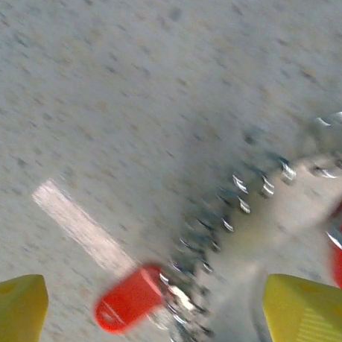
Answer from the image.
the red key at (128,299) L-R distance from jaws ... left 1.3 cm
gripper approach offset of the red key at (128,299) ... 4.0 cm
